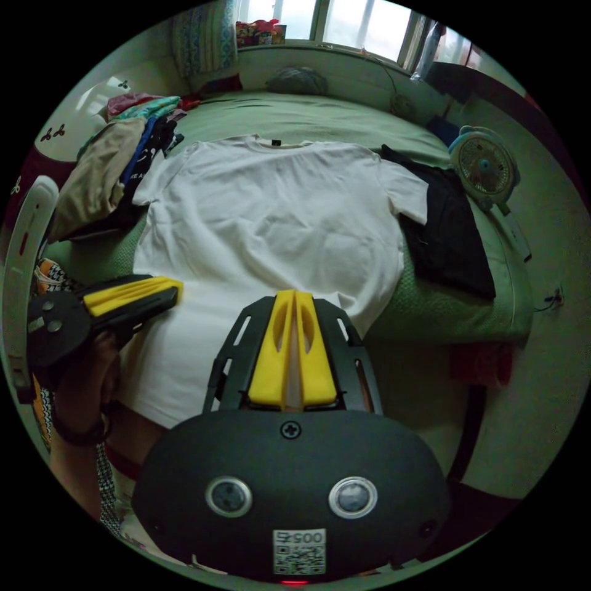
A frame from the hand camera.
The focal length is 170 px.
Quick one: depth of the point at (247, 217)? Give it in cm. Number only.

25.7

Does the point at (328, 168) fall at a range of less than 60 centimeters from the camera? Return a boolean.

true

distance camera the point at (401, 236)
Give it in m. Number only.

0.262

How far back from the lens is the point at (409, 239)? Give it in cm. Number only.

25.5

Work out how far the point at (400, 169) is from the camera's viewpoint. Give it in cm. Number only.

30.8

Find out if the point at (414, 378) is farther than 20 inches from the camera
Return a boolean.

true

